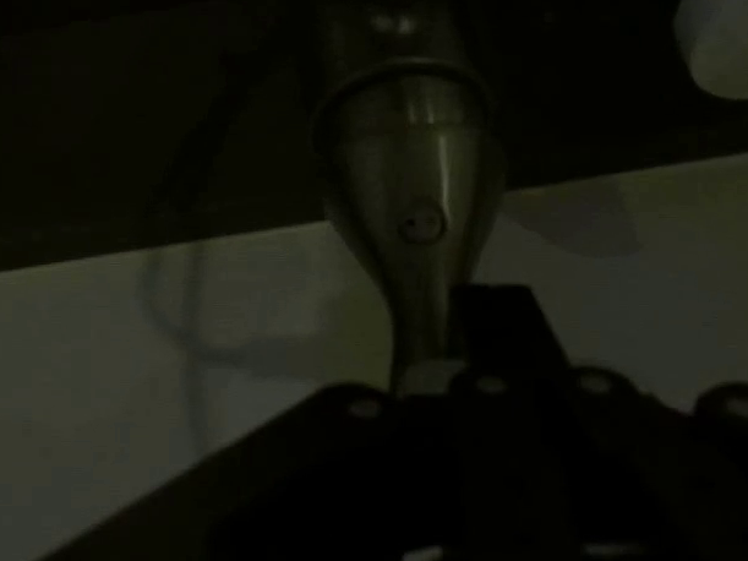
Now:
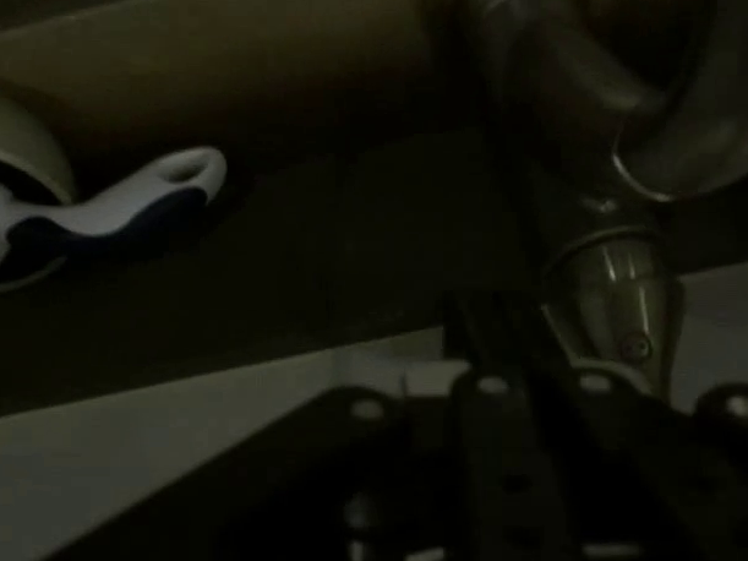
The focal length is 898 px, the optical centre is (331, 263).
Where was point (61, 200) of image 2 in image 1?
out of view
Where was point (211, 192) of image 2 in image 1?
out of view
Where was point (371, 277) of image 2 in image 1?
[137, 172]
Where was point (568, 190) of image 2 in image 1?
[351, 6]
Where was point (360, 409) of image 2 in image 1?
on the gripper
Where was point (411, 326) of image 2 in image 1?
[184, 237]
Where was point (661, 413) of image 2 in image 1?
on the gripper
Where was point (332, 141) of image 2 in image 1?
out of view
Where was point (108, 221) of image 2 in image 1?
out of view
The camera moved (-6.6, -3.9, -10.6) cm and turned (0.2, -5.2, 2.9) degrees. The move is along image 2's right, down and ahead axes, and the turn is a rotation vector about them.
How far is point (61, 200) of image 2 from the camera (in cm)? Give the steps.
Same point in image 1: out of view, so can't triangulate
Depth ≈ 42.0 cm
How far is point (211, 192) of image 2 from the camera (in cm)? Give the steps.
Same point in image 1: out of view, so can't triangulate
Depth ≈ 43.8 cm
